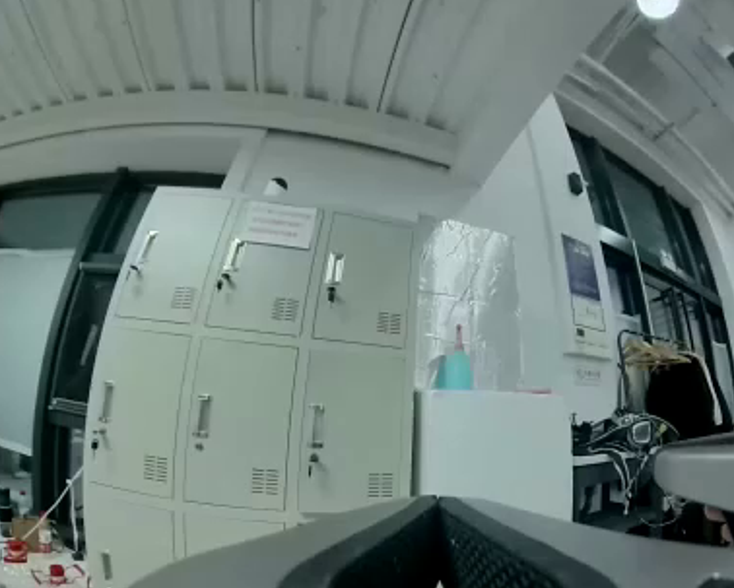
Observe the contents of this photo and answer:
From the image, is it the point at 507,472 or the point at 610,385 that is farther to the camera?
the point at 610,385

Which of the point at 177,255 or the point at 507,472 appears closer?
the point at 507,472

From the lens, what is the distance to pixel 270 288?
2.749 feet

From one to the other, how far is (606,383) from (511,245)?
1.135m

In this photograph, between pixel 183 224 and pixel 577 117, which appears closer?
pixel 183 224

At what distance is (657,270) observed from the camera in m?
2.269

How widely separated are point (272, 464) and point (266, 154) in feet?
5.163

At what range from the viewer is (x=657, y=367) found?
161.7 cm

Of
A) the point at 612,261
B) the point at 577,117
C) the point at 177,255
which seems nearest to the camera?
the point at 177,255

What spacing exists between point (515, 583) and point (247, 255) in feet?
3.040

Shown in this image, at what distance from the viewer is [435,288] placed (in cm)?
99.5

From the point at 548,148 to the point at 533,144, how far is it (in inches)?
7.16

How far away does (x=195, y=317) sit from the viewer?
0.779 meters

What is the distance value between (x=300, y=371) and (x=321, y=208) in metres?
0.515

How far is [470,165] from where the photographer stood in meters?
1.703

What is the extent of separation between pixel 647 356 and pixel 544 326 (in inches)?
35.54

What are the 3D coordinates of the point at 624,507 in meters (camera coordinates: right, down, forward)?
(1.071, 0.891, 0.725)

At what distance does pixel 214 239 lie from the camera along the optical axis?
877 millimetres

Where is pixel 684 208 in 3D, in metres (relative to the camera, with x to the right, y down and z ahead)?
(5.034, -1.765, 3.148)

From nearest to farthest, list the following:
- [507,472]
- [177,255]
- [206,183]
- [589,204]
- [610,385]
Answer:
[507,472]
[177,255]
[610,385]
[206,183]
[589,204]

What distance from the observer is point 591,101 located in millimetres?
2819

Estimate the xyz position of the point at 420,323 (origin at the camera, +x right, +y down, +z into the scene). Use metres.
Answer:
(0.169, 0.092, 0.932)

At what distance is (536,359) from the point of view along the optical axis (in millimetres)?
1340
